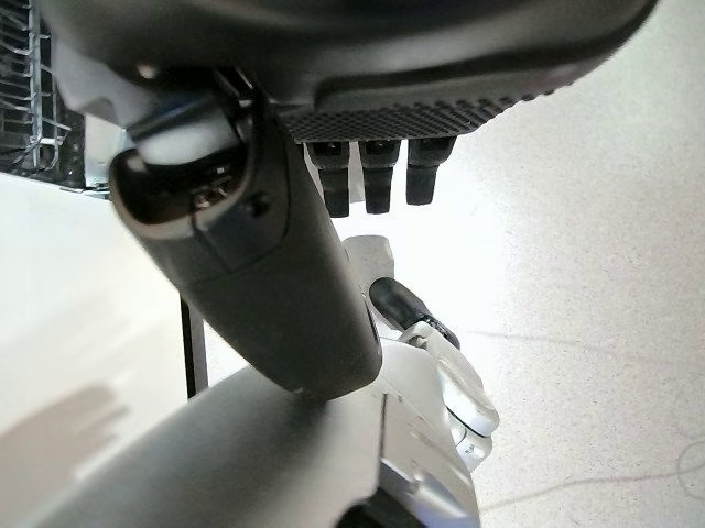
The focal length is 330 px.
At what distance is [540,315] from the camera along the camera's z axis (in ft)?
2.068

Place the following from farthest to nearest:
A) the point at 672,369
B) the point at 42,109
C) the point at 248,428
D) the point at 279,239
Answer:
1. the point at 672,369
2. the point at 42,109
3. the point at 248,428
4. the point at 279,239

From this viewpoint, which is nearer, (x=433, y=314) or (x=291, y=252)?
(x=291, y=252)

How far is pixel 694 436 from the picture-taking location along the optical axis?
59.8cm

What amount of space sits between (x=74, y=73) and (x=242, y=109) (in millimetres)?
21

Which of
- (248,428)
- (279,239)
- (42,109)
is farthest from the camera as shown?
(42,109)

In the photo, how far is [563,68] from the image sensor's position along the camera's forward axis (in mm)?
47

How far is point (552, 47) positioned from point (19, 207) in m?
0.561

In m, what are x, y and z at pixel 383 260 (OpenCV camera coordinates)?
(0.065, -0.030, 0.678)

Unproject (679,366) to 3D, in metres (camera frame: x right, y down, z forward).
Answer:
(0.595, 0.168, 0.599)

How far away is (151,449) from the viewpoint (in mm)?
94

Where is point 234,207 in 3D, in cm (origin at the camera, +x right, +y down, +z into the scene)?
(-1.7, -1.0, 4.9)

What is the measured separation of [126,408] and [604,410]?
82.4 centimetres

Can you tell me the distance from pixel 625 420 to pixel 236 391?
77.2 centimetres

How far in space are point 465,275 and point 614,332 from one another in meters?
0.284

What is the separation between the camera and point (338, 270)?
78mm

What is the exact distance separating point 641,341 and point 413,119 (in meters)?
0.758

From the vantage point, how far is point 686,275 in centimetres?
59.6

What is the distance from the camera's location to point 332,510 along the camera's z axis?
88mm

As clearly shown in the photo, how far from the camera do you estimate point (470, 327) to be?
25.58 inches

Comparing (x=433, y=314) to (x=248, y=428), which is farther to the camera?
(x=433, y=314)

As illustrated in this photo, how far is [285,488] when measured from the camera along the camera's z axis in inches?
3.45
